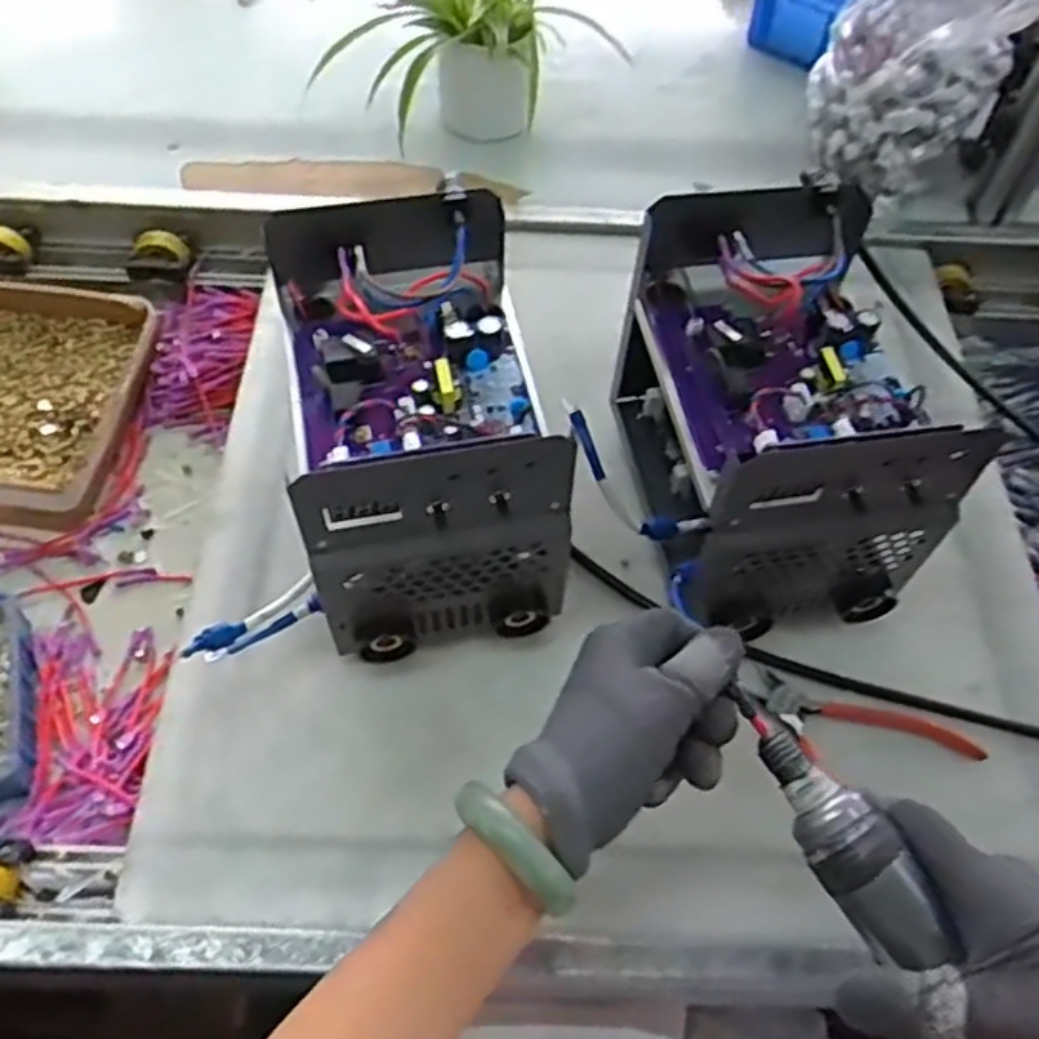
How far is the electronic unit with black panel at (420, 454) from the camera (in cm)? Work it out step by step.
Edge pixels: (399, 199), (450, 639)
Physical span ≈ 28.4 cm
Span in the image = √((450 − 399)² + (639 − 199)²) = 443 px
Focal length ≈ 910 px
Distance = focal length × physical span ÷ span in the image = 910 × 28.4 ÷ 443 = 58.3 cm
